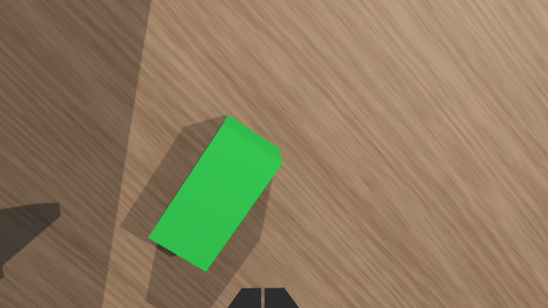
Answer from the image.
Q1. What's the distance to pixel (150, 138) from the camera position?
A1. Roughly 20.9 centimetres from the viewpoint.

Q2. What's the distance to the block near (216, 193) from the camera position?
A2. Roughly 18.4 centimetres from the viewpoint.

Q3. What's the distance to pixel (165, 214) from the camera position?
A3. Roughly 18.6 centimetres from the viewpoint.

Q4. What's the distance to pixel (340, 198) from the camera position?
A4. Roughly 22.0 centimetres from the viewpoint.

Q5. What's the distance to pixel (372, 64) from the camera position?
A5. Roughly 20.5 centimetres from the viewpoint.

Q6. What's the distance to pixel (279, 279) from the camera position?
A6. Roughly 22.9 centimetres from the viewpoint.

